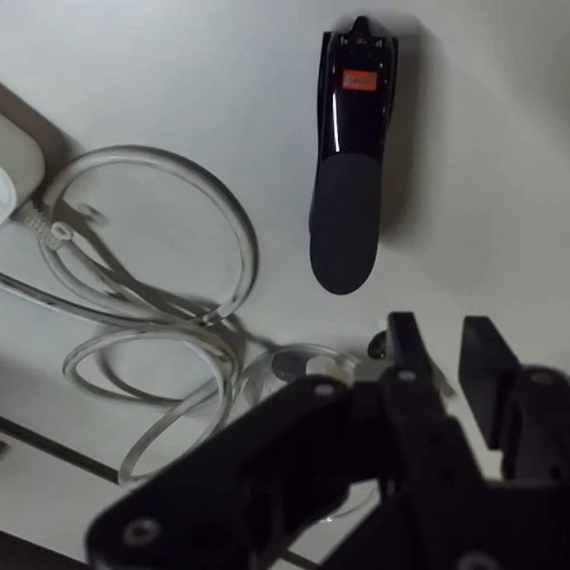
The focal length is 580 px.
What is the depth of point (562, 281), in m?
0.375
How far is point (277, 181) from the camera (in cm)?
33.7
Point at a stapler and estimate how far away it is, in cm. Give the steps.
Location: (360, 54)
Edge pixels: (319, 152), (382, 158)
Size in pixels = sqrt((382 - 319)^2 + (158 - 152)^2) = 63 px
True size: about 2.9 cm
Distance = focal length * true size / size in pixels = 580 * 2.9 / 63 = 26.7 cm
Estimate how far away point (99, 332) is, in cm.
41.2
